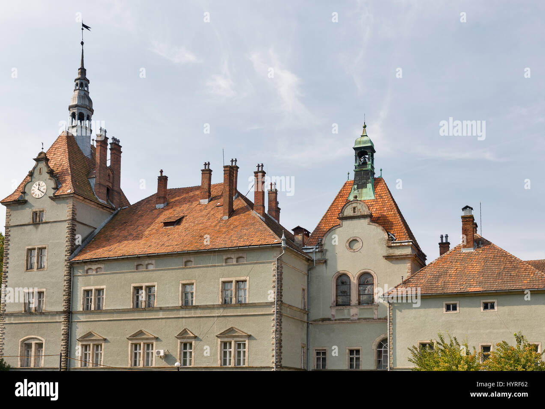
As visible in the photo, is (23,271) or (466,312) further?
(23,271)

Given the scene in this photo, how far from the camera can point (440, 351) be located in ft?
104

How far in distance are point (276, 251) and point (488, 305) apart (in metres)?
12.5

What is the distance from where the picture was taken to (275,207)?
49782mm

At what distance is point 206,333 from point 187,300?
2.65 meters

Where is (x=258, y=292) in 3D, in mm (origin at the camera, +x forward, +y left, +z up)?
(38749, 857, -5365)

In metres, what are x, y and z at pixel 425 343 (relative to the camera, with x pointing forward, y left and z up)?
(35.23, -8.43, -7.69)

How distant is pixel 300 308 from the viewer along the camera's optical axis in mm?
40753

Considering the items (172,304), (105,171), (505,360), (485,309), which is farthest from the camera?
(105,171)

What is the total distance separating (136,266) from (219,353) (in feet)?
28.2

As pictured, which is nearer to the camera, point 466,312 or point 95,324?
point 466,312

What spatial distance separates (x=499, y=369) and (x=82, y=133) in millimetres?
37604

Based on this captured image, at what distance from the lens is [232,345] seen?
38340mm

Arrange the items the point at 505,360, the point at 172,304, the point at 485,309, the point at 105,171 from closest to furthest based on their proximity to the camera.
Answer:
the point at 505,360 → the point at 485,309 → the point at 172,304 → the point at 105,171

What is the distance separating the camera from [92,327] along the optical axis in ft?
139

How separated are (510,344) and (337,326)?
1094 cm

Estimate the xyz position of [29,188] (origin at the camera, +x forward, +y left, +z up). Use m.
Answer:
(46.81, 17.84, 1.21)

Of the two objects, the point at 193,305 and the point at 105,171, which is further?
the point at 105,171

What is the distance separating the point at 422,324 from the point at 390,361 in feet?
8.91

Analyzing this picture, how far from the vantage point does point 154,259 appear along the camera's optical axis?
4214 centimetres

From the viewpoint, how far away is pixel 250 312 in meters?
38.5

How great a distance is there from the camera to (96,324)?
139ft

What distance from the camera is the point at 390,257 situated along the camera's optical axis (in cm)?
4020
